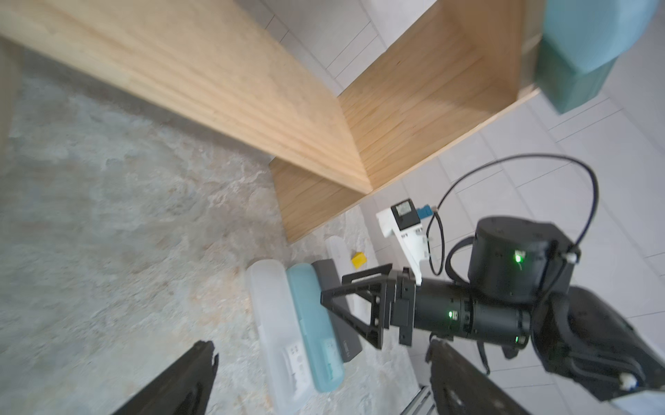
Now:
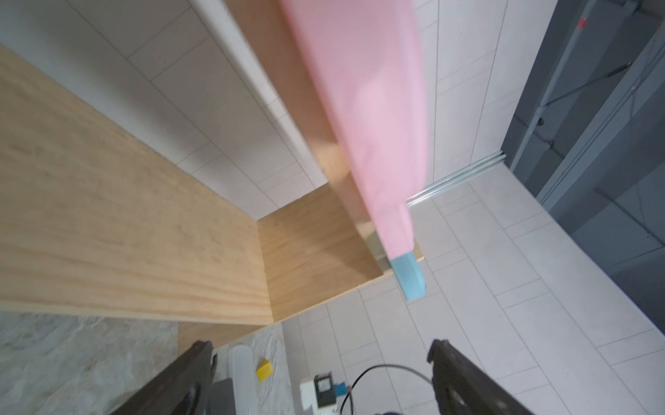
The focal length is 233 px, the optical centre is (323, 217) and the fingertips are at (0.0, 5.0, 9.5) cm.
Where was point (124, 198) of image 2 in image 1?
[220, 33]
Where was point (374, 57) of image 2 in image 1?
out of view
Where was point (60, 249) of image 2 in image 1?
[185, 60]
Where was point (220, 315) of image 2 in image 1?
[328, 166]
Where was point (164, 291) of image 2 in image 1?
[277, 127]
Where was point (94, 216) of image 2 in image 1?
[202, 39]
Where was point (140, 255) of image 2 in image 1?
[248, 89]
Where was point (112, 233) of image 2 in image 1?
[221, 60]
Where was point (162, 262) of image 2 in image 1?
[268, 102]
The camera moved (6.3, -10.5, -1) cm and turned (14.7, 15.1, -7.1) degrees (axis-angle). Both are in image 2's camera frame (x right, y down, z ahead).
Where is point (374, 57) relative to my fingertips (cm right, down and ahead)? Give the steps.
Same point in image 1: out of view, so can't triangulate
Depth by eye ≈ 5.5 cm
Right of the camera ≈ 1.2 cm
Down from the camera ≈ -3.5 cm
From the fingertips = (right, down, depth) - fingertips = (1.2, -3.5, 5.5) - (0.0, 5.0, 9.5) = (1.2, -8.5, -4.0) cm
If I closed now, would that point be between the fingertips? no
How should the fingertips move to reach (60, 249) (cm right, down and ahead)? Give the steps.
Same point in image 1: (185, 60)
Lens distortion: small
With the camera's turn undone = (185, 60) rotated by (-14.7, -15.1, 7.1) degrees = (135, 96)
Parallax in y = 96 - 249 = -153 px
Pixels from centre = 96 - 217 = -121 px
Depth = (focal length · move down - pixels from centre · move ahead) / parallax = (233 · (-10.5) - (-121) · (-1)) / (-153) = (-2446.5 - 121) / (-153) = -2567.5 / (-153) = 16.8 cm
Right of the camera ≈ -19.0 cm
Down from the camera ≈ 2.1 cm
From the fingertips = (right, down, depth) - fingertips = (-19.0, 2.1, 16.8) - (0.0, 5.0, 9.5) = (-19.0, -2.9, 7.3) cm
If I closed now, would that point be between the fingertips? no
